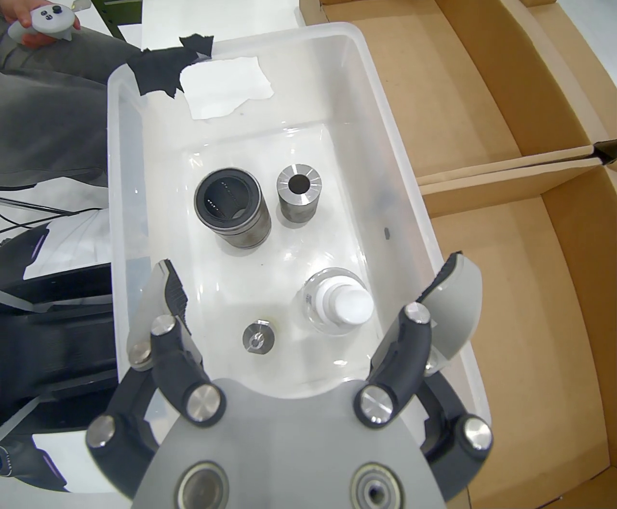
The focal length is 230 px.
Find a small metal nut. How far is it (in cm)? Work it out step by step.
Pixel: (258, 339)
Endpoints: (258, 320), (258, 354)
Size in pixels = 354 - 320 = 34 px
True size ~ 2.5 cm
Depth = focal length * true size / size in pixels = 230 * 2.5 / 34 = 16.9 cm
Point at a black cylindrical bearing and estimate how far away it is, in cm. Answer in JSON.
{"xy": [232, 207], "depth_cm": 22.2}
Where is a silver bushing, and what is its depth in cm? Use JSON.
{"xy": [299, 193], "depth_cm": 20.6}
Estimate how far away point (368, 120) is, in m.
0.18
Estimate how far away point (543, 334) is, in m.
0.21
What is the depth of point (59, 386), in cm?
42.8
